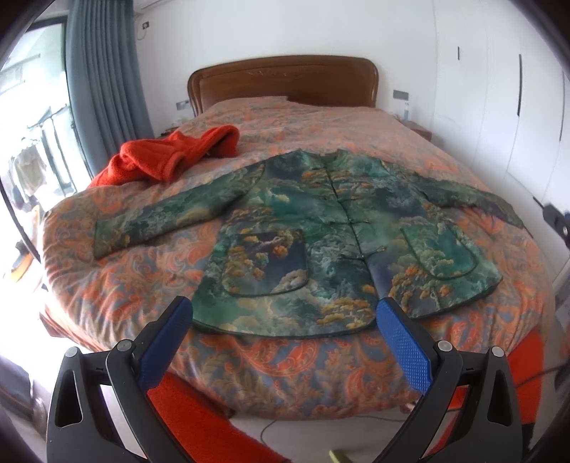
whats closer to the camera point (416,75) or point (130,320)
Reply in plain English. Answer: Point (130,320) is the nearer one.
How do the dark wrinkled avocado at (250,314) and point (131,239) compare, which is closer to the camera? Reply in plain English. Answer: I can't answer that: there isn't a dark wrinkled avocado in the photo.
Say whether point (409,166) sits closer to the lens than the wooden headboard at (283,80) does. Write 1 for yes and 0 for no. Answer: 1
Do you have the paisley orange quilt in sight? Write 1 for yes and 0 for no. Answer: 1
